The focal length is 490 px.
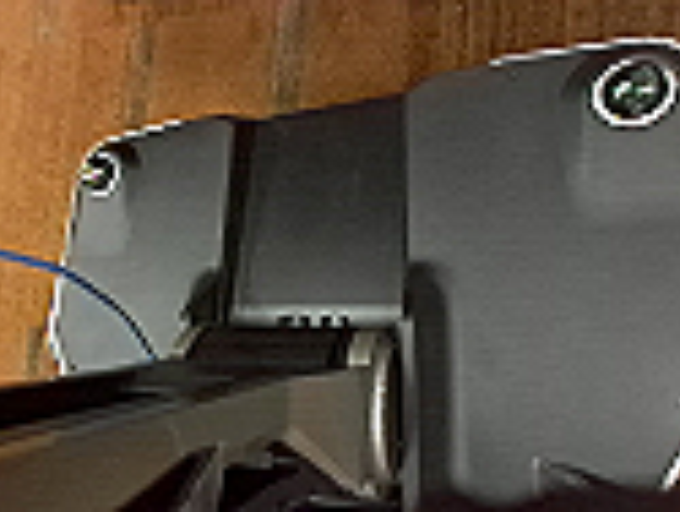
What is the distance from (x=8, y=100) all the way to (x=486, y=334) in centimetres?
118.9

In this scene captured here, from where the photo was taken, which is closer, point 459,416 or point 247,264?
point 459,416

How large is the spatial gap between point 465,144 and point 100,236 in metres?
0.409

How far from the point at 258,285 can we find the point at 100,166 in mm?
244

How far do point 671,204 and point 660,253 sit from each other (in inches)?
1.46

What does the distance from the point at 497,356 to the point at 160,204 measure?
37.4 centimetres

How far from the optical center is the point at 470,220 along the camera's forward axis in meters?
0.412

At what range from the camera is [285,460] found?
0.260m

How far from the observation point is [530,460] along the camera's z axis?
1.202ft

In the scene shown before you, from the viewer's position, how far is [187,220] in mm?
514

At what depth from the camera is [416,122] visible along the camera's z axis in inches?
17.46

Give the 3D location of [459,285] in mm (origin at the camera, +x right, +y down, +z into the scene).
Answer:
(95, 24, 403)

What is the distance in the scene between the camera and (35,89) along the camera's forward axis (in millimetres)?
1067

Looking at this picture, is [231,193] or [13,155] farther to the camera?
[13,155]

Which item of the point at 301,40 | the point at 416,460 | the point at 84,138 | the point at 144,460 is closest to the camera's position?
the point at 144,460

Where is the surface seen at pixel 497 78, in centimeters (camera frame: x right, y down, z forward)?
(13.4, -15.1, 43.1)

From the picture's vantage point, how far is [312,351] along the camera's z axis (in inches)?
13.35

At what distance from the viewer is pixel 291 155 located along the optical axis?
21.13 inches

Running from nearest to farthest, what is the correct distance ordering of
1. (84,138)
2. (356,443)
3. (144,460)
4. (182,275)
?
1. (144,460)
2. (356,443)
3. (182,275)
4. (84,138)

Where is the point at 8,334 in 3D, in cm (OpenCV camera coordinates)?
(-72.0, 17.2, 101.9)

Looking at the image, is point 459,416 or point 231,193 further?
point 231,193

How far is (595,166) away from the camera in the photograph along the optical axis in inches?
15.51

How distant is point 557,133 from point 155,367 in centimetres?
34.9
